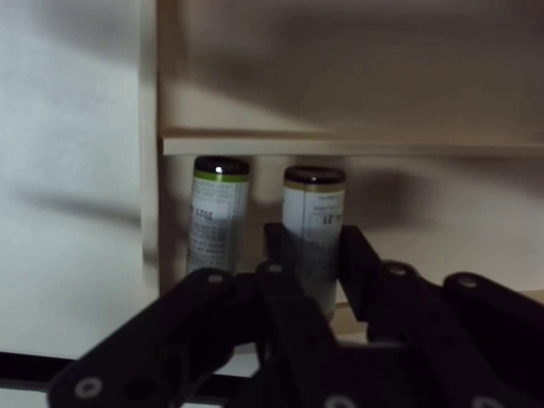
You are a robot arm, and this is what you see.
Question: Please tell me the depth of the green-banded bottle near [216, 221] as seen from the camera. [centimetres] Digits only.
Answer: 16.2

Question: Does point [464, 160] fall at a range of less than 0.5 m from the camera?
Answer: Yes.

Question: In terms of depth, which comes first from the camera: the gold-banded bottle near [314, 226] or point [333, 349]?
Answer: point [333, 349]

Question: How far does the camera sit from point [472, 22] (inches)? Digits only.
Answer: 8.0

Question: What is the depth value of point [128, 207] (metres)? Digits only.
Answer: 0.177

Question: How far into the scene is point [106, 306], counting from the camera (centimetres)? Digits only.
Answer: 18.6

